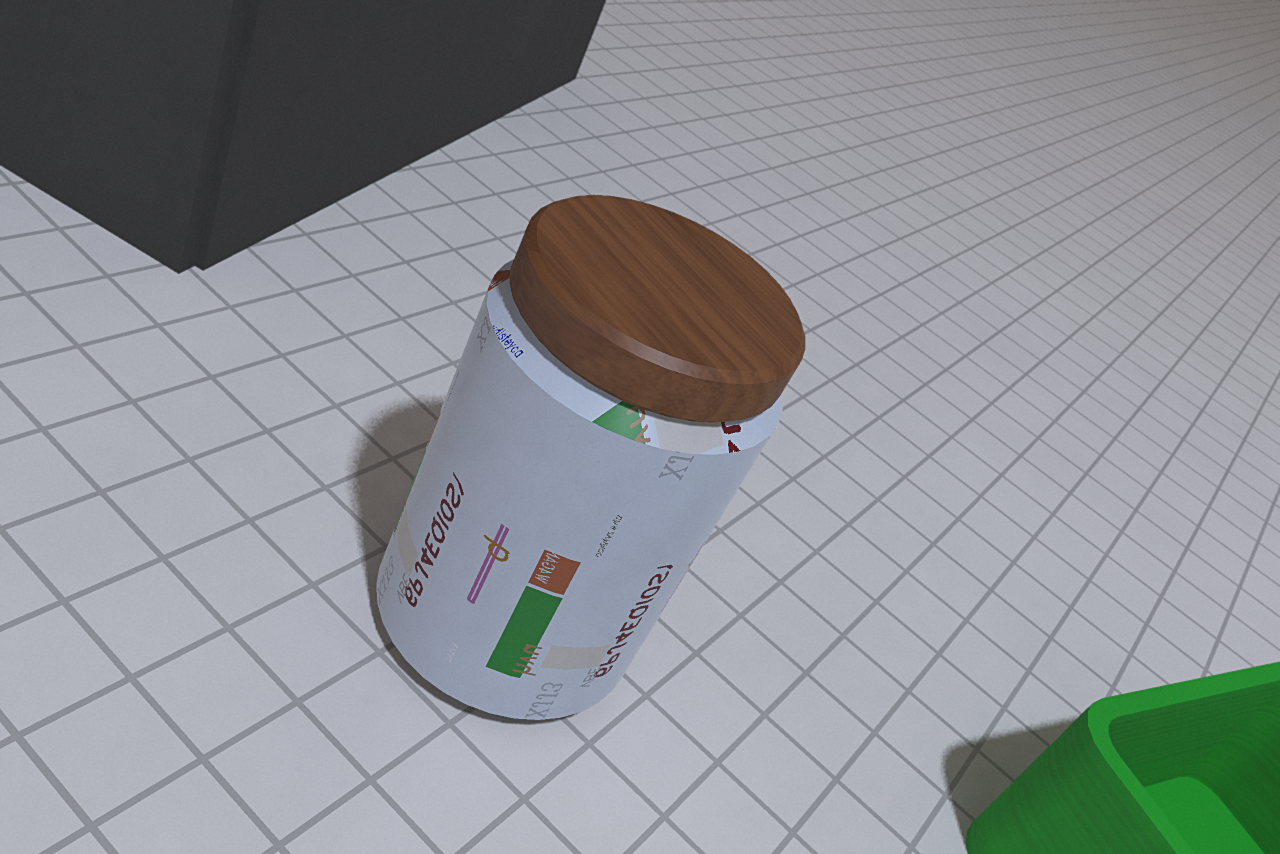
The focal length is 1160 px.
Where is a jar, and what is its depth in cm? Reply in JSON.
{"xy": [583, 453], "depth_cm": 25.2}
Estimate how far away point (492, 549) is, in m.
0.274
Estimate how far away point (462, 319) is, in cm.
44.6
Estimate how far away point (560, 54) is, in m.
0.630
